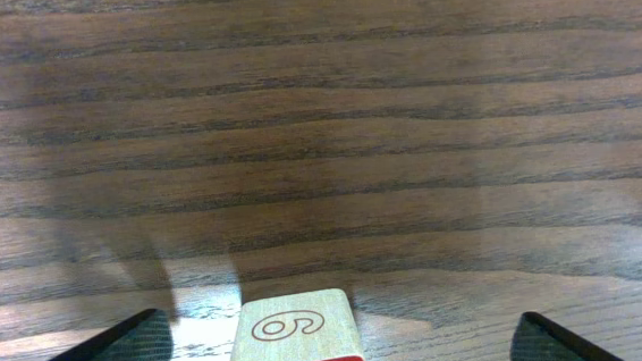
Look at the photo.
The block @ (296,359), left or right of the fingertips, and how much in centimetres? Count right as positive.
-0.8
Please report the distance between the lens and the block @ (296,359). Report lengths in centimetres.
7.8
